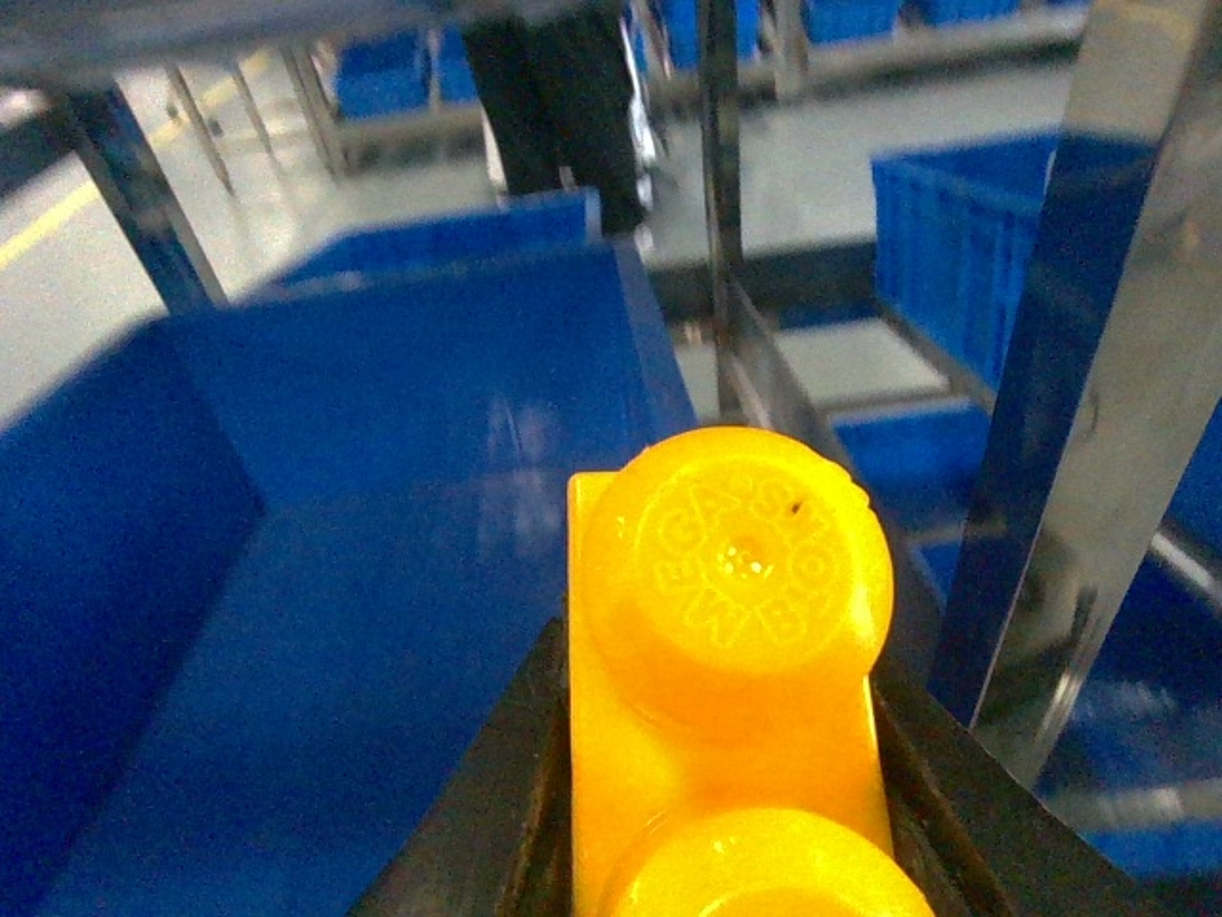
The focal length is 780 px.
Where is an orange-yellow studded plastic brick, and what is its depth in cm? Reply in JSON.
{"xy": [732, 562], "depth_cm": 6.8}
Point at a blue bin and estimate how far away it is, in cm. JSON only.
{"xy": [281, 516], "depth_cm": 60.5}
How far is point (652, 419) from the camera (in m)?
0.323
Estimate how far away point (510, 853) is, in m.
0.062
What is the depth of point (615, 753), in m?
0.072
